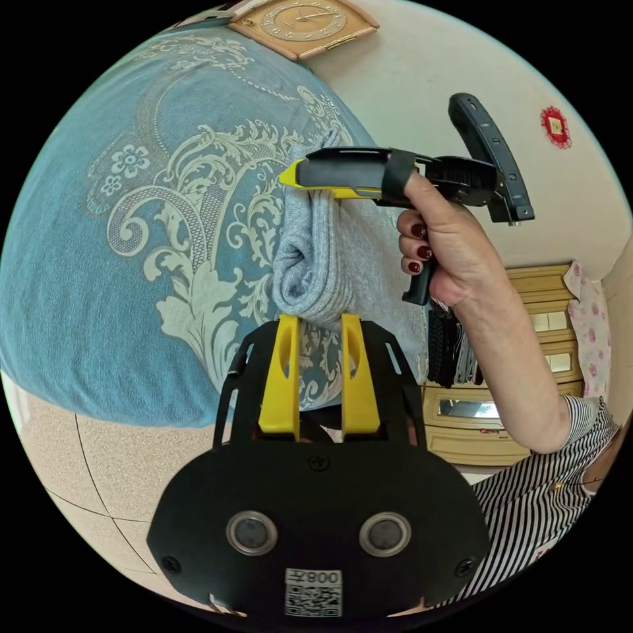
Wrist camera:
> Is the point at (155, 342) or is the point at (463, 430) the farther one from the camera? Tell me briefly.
The point at (463, 430), it's more distant.
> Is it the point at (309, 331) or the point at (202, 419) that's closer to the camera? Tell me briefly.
The closer one is the point at (202, 419).
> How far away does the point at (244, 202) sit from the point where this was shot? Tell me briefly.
About 16.1cm.
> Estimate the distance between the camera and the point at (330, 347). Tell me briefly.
Approximately 25.0cm.
